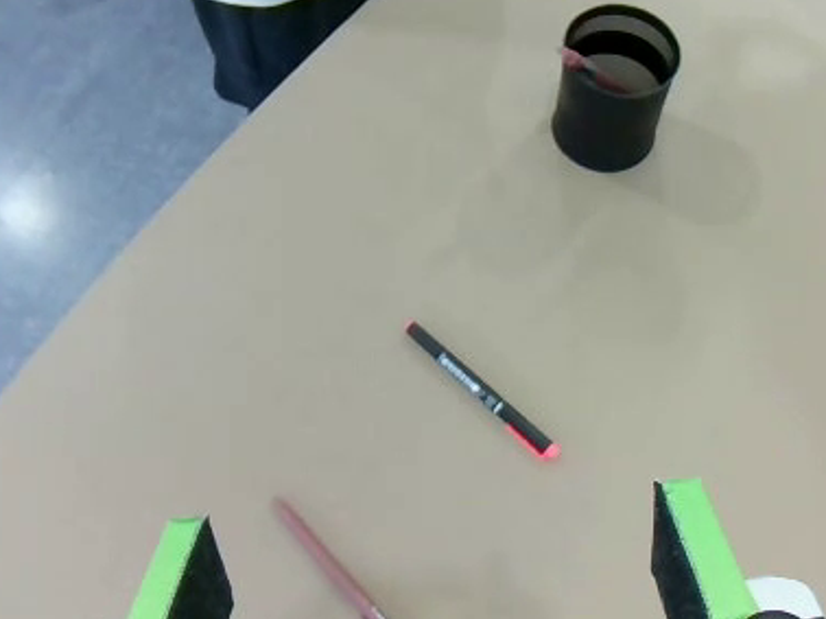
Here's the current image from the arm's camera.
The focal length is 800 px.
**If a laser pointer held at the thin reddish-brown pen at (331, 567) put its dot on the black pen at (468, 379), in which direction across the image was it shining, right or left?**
Right

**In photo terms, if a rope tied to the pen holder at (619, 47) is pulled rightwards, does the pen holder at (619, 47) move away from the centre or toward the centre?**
Away from the centre

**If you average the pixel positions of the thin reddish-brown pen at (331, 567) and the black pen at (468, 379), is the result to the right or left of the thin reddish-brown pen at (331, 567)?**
Right

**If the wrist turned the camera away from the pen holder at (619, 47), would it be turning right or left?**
Left

